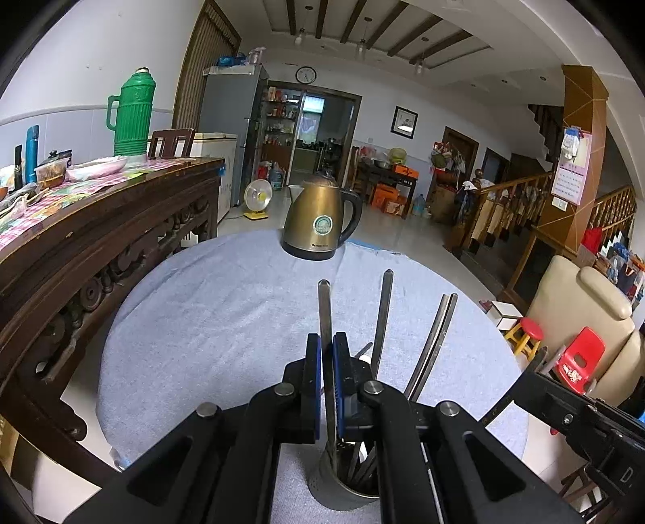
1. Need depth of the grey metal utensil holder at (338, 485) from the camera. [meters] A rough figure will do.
0.15 m
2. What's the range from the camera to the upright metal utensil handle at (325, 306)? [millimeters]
124 mm
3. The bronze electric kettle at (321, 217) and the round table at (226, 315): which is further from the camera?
The bronze electric kettle
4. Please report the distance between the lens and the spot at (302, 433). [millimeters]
66 mm
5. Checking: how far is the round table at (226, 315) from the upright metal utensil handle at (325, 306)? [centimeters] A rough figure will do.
34 cm
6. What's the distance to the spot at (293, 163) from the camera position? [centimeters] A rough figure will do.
462 cm
